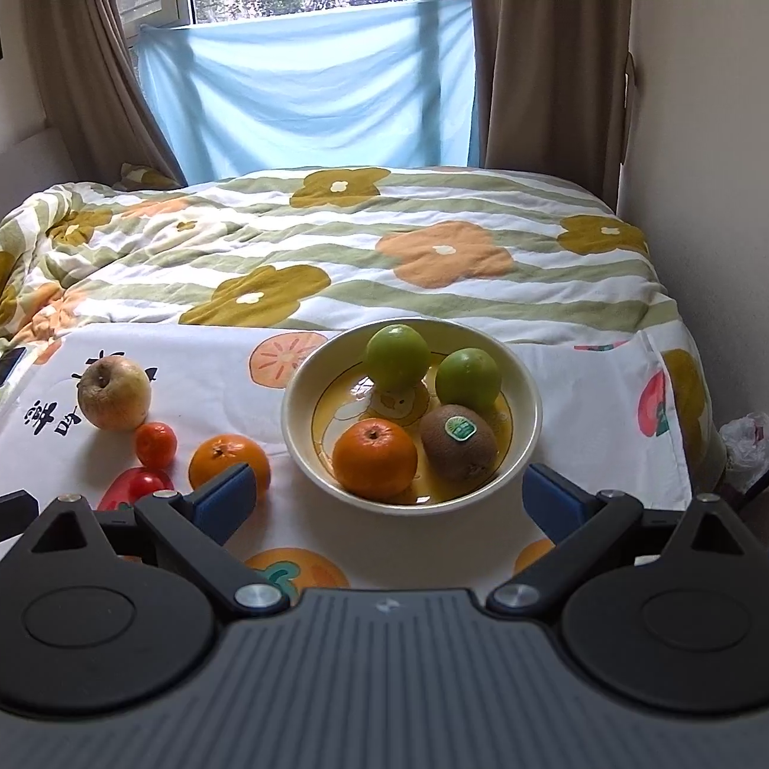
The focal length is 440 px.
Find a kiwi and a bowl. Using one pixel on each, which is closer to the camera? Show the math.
Kiwi: at (456, 455), depth ≈ 28.9 cm
Bowl: at (328, 393), depth ≈ 37.8 cm
Depths: 28.9 < 37.8
Closer to the camera: kiwi
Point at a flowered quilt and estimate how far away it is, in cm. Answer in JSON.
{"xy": [522, 257], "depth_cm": 88.6}
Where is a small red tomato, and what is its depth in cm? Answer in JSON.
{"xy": [154, 439], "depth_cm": 32.1}
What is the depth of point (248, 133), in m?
1.48
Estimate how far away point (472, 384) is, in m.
0.33
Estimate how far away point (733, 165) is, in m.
0.64
